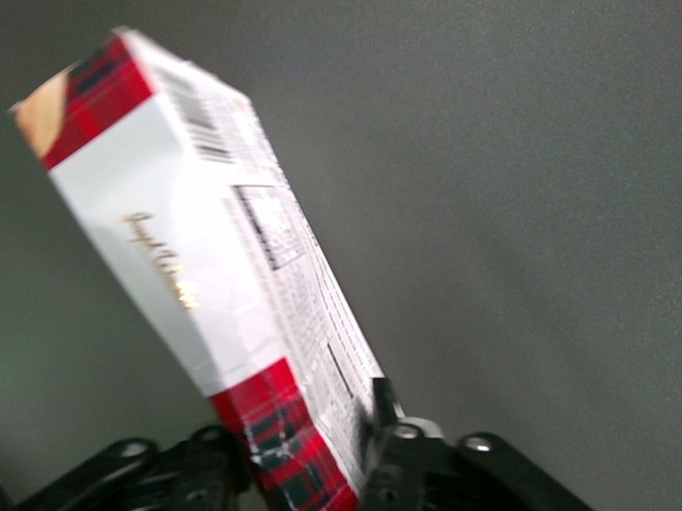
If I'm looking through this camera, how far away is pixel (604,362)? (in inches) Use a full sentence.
From where the picture was taken, pixel (604,362) is about 6.5 in away.

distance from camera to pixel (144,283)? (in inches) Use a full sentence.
Pixel (144,283) appears at a camera distance of 4.2 in.

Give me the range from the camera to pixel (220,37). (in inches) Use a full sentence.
Relative to the camera, pixel (220,37) sits at a depth of 6.7 in.

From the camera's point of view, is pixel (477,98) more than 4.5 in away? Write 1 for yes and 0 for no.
1

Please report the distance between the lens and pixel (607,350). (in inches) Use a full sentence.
By my estimate, pixel (607,350) is 6.5 in from the camera.

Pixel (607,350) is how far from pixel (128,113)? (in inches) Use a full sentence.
The real-world distance between pixel (128,113) and pixel (607,350) is approximately 7.3 in.

